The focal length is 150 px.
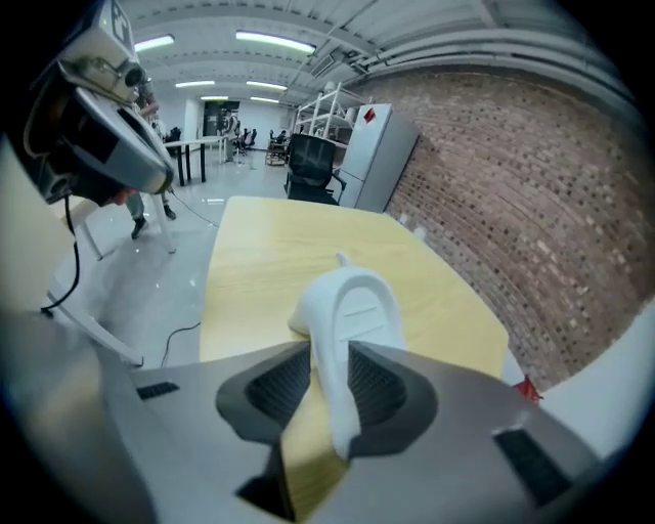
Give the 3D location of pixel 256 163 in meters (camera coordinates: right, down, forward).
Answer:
(-2.005, -2.818, 3.632)

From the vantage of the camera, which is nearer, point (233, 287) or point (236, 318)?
point (236, 318)

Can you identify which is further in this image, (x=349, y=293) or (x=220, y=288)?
(x=220, y=288)

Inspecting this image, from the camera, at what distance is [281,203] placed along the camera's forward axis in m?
0.371

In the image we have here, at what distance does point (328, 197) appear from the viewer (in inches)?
56.58

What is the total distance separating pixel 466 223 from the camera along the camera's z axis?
1.085m

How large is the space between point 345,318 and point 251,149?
22.883ft

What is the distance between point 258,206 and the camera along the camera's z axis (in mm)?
326

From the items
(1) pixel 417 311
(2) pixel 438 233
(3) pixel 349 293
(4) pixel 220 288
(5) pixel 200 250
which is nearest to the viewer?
(3) pixel 349 293

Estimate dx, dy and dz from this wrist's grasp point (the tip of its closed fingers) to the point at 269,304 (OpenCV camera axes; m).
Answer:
(-0.058, -0.008, 0.056)

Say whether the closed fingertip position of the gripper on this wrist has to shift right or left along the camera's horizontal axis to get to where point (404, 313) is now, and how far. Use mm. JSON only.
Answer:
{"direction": "right", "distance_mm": 121}

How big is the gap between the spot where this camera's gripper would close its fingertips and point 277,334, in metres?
0.058

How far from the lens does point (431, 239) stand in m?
1.418

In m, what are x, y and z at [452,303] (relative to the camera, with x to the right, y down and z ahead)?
(0.263, 0.083, 0.269)

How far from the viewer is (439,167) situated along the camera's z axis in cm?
121.2

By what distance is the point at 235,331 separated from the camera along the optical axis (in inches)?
5.10

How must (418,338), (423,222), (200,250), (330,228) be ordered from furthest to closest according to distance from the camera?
(423,222), (200,250), (330,228), (418,338)

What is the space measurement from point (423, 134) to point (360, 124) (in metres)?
0.719

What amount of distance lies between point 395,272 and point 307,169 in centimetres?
150.2

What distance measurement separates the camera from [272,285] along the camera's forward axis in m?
0.183

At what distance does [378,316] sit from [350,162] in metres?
1.906

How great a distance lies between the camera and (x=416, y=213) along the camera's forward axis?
5.077 feet

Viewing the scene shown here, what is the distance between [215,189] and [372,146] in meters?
2.342

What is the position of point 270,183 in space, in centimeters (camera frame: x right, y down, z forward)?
(-110.6, -154.6, 267.0)

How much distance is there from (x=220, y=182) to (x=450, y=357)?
3.333 metres

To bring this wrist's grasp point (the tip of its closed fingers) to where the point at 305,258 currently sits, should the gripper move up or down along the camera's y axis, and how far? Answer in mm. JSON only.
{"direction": "up", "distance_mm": 62}
